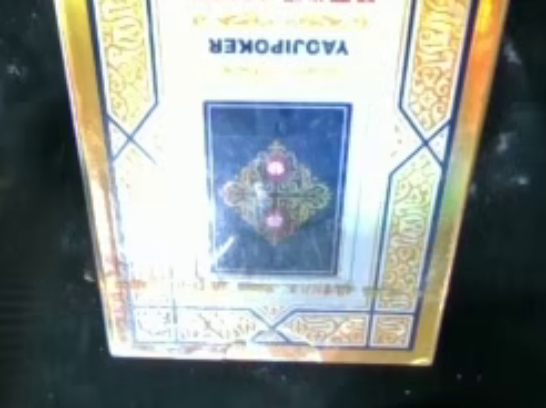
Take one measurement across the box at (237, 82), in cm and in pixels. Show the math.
Actual size ~ 5.8 cm
Opposite edges: (69, 82), (489, 82)
Size in pixels = 489 - 69 = 420 px
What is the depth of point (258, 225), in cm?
11.5
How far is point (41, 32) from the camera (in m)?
0.116
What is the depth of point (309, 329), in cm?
12.7
